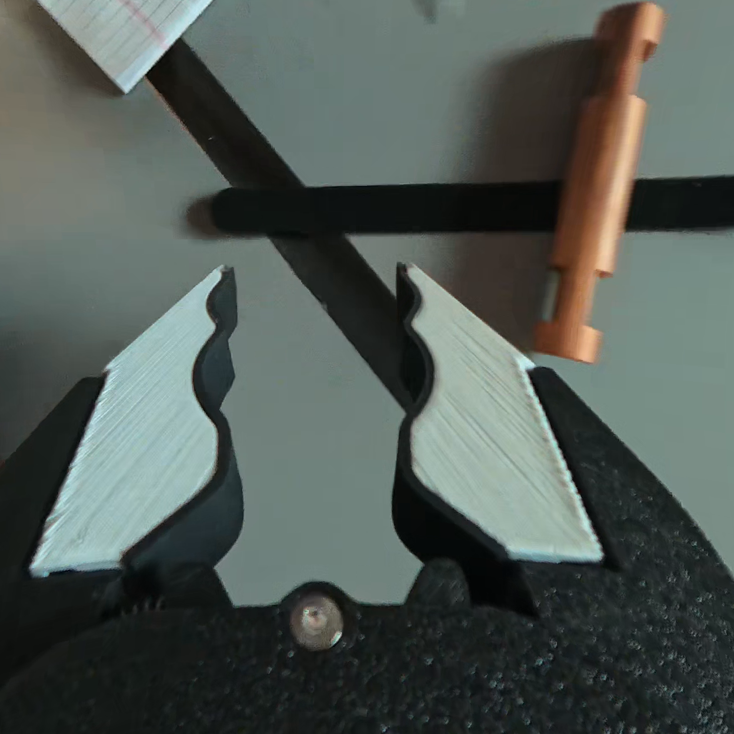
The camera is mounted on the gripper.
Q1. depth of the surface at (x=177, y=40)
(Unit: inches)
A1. Around 7.0 in

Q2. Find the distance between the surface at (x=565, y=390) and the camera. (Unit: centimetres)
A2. Around 9.5 cm

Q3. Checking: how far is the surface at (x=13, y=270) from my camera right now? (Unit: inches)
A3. Around 7.4 in

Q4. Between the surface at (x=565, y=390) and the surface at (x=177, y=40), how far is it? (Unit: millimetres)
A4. Around 200 mm

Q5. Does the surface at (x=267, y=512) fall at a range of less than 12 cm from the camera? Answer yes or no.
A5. No

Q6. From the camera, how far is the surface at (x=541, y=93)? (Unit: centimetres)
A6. Around 17.3 cm

